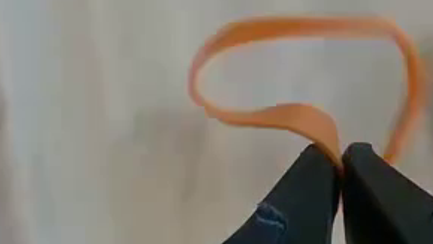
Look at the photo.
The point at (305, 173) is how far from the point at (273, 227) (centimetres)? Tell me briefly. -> It's about 2.1 centimeters.
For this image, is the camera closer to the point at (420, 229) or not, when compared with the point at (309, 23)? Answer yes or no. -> yes
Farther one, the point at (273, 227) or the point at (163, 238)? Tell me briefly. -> The point at (163, 238) is further away.
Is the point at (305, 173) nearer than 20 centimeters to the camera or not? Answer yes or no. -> yes
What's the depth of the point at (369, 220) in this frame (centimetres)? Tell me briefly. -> Approximately 7.8 centimeters.
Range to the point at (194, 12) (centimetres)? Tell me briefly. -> It's 20.5 centimeters away.
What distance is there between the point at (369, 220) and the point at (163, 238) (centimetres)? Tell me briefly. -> Just about 14.4 centimeters.
